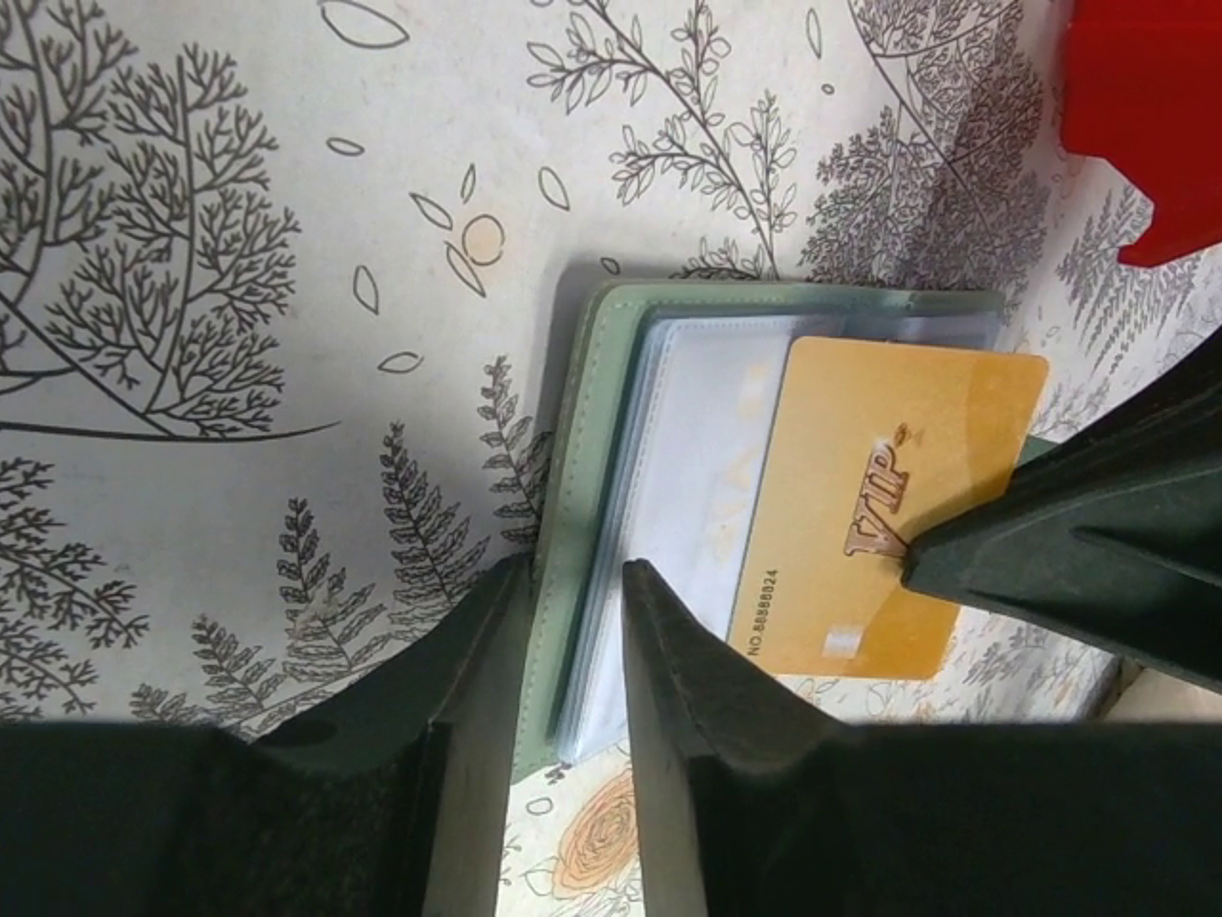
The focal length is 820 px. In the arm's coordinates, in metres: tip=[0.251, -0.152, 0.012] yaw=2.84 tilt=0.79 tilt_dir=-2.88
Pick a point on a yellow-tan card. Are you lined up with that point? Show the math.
Yellow-tan card: at (905, 419)
Going straight down, the gripper lands at: (566, 565)
Offset right in the picture ≈ 0.074 m
Offset up in the picture ≈ 0.016 m
Picture right, in the arm's axes = (cos(yaw), sin(yaw)) = (cos(2.84), sin(2.84)) = (-0.955, 0.297)
Picture up, in the arm's axes = (-sin(yaw), cos(yaw)) = (-0.297, -0.955)
Move = offset right × picture right + offset up × picture up = 0.074 × (-0.955, 0.297) + 0.016 × (-0.297, -0.955) = (-0.075, 0.007) m
Goal = tip + move = (0.251, -0.152) + (-0.075, 0.007) = (0.176, -0.145) m
Length of the move = √((-0.075)² + 0.007²) = 0.075 m
Lined up (within 0.02 m)? 0.075 ≥ 0.02, so no
